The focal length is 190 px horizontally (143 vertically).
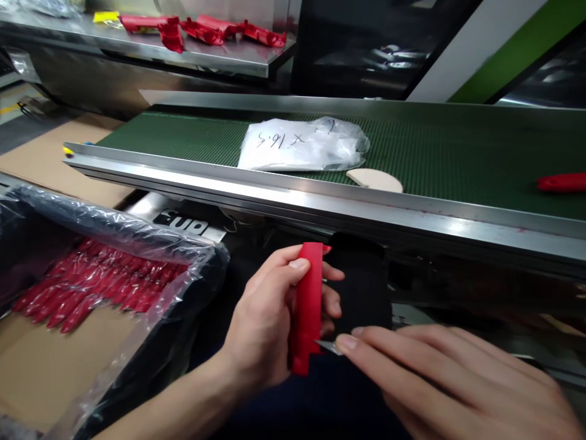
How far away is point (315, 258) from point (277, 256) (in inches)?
1.35

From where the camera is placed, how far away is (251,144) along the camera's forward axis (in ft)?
1.221

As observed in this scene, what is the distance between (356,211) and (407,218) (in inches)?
2.73

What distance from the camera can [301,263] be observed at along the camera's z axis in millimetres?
159

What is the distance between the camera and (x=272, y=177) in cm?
33.3

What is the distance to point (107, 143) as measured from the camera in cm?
42.7

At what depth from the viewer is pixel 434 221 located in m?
0.302

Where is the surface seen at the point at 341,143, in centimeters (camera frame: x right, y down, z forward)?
(8.6, -18.5, 37.0)

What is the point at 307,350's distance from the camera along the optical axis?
0.463 ft

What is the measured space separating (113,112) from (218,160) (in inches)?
32.25

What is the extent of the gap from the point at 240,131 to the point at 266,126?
2.96 inches

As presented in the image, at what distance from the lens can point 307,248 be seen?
0.172 m

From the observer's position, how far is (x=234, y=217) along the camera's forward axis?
0.455 m

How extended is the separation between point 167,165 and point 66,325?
24.26 inches

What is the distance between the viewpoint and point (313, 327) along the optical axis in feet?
0.481

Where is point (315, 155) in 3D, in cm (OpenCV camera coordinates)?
(3.8, -15.7, 36.6)

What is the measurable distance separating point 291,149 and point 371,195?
182 mm

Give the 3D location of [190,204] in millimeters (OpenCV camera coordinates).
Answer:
(-334, -67, 595)
